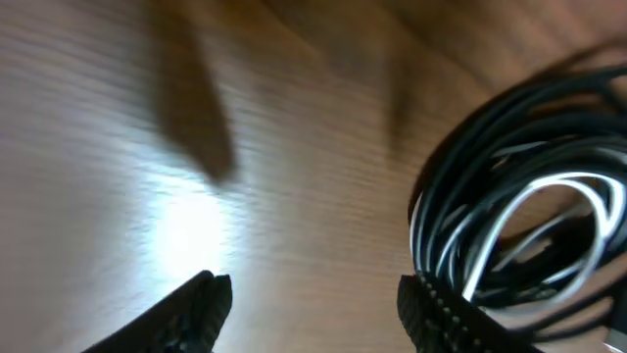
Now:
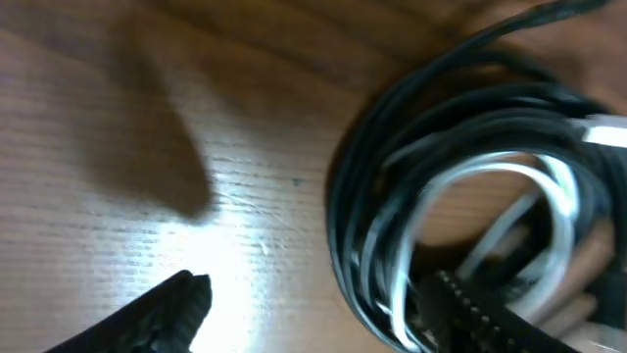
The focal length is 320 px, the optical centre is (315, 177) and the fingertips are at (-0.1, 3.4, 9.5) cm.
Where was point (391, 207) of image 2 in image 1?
[492, 199]
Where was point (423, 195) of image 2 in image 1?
[518, 195]
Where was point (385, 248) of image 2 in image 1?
[475, 234]
